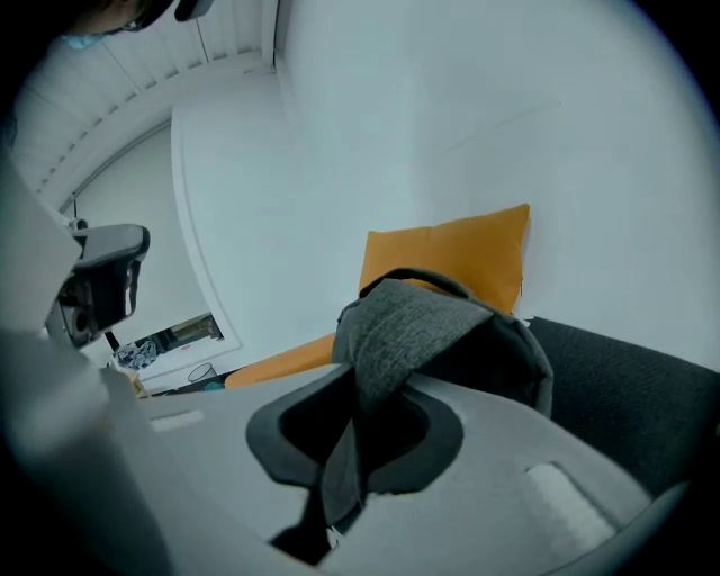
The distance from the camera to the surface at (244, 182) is 93.3 cm.
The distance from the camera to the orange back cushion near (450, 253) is 24.4 cm.
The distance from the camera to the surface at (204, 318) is 111.5 cm.
